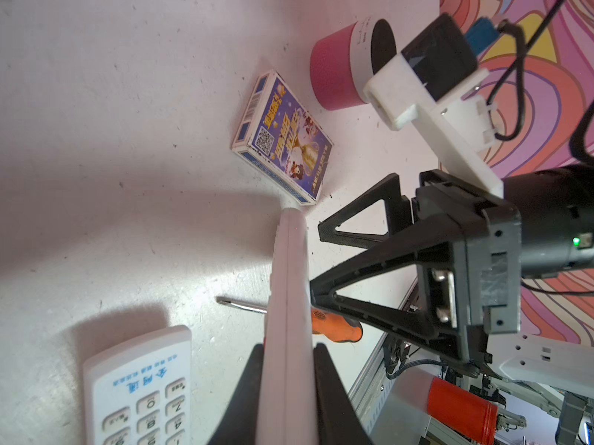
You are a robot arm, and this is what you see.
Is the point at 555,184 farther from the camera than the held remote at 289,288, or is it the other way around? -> point at 555,184
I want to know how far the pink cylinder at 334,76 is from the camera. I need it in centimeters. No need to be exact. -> 22
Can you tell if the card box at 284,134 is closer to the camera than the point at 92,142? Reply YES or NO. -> NO
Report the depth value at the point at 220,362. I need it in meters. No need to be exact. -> 0.19
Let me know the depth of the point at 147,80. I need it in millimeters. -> 128
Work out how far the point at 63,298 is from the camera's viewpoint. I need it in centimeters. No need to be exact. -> 11
